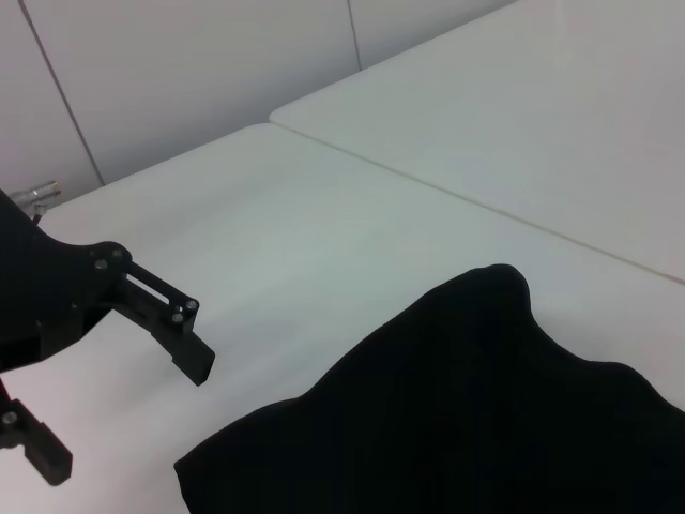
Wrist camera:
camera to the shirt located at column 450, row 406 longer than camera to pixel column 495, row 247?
no
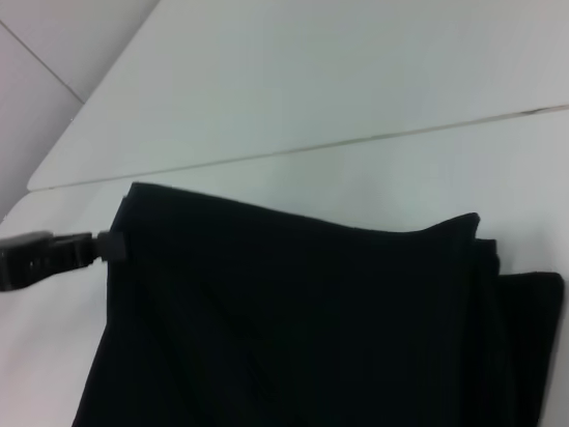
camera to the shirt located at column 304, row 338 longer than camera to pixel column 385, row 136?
no
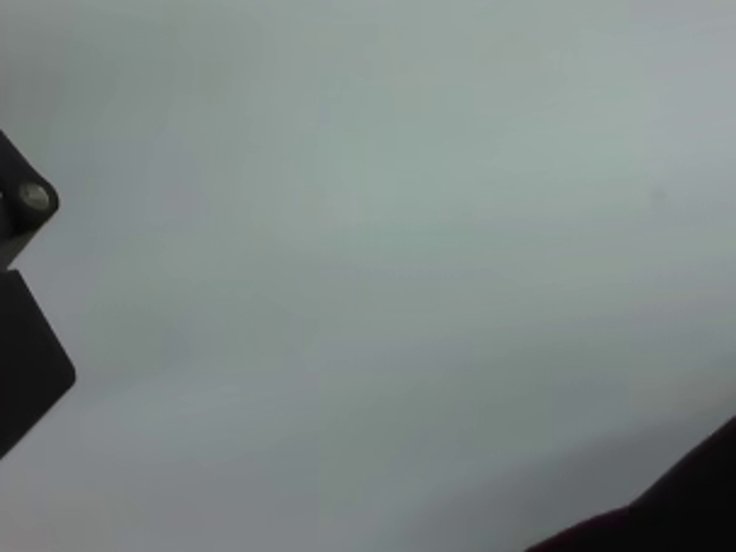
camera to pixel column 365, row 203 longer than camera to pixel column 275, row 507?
yes
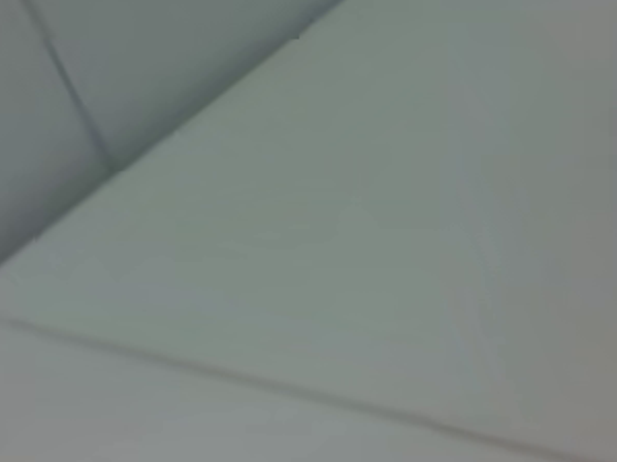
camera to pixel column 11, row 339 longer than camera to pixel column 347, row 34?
no
